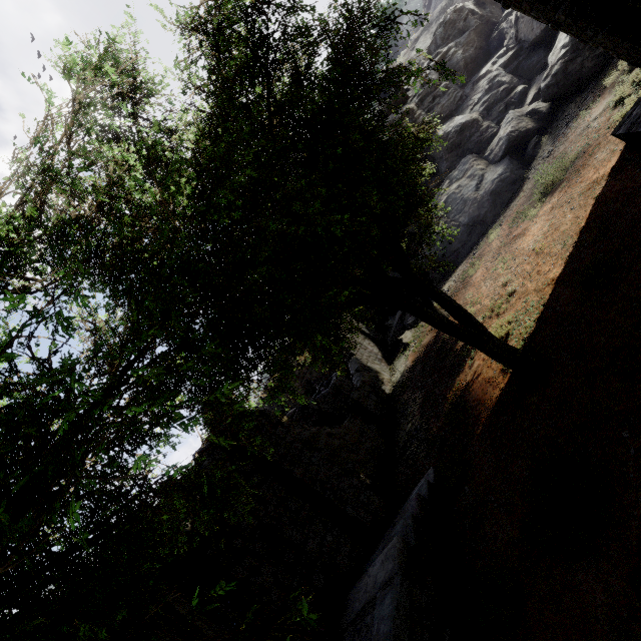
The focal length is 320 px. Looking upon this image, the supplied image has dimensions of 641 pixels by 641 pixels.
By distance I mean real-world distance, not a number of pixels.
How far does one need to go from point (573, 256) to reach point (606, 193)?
204cm

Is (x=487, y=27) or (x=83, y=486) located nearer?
(x=83, y=486)

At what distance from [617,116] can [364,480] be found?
14.4 meters

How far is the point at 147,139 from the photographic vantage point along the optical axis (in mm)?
6602

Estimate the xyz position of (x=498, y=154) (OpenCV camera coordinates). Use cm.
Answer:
(972, -907, 1753)

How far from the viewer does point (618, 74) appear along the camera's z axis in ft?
41.0

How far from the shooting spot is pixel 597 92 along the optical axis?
13406 millimetres

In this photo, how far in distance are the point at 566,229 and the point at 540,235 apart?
4.94ft

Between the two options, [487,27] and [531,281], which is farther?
[487,27]

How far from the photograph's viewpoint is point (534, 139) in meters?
16.5

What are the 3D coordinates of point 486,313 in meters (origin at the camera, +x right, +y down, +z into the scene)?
(6.04, -0.24, 11.69)

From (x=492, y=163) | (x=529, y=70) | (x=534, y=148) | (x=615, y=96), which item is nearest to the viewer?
(x=615, y=96)

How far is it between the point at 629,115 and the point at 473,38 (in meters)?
18.4

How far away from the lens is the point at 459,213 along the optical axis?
19234mm

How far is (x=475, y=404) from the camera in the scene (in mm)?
9164

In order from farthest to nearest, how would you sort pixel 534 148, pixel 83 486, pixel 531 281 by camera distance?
pixel 534 148 > pixel 531 281 > pixel 83 486

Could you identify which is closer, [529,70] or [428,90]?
[529,70]

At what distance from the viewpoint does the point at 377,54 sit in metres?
5.62

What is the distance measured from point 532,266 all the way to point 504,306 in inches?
60.6

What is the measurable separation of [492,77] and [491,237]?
11856mm

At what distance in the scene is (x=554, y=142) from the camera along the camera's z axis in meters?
15.0

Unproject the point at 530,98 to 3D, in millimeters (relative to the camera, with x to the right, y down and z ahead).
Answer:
(11907, -12589, 18188)

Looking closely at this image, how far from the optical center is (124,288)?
2.77m
